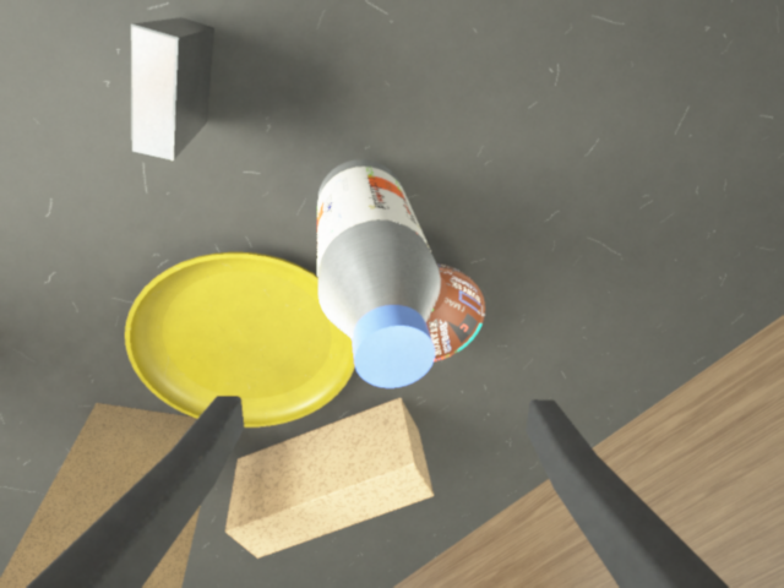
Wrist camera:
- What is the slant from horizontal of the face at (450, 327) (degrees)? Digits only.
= 58
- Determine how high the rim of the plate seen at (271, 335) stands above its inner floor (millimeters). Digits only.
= 13
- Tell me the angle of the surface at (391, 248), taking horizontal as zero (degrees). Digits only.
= 64
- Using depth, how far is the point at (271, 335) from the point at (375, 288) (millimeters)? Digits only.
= 185
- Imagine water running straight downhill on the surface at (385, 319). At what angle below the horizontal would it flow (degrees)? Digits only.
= 90
